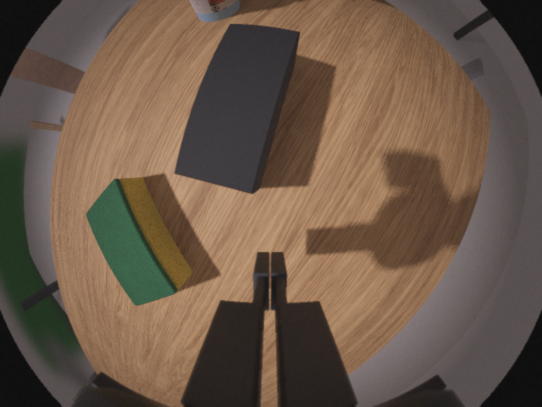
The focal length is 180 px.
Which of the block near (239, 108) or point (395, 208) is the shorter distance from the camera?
block near (239, 108)
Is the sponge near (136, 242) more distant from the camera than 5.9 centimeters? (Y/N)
Y
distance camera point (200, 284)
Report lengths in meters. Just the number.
0.166
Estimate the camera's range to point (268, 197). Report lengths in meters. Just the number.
0.151
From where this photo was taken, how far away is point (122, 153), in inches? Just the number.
5.8
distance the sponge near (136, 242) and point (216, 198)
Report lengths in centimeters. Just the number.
8.0
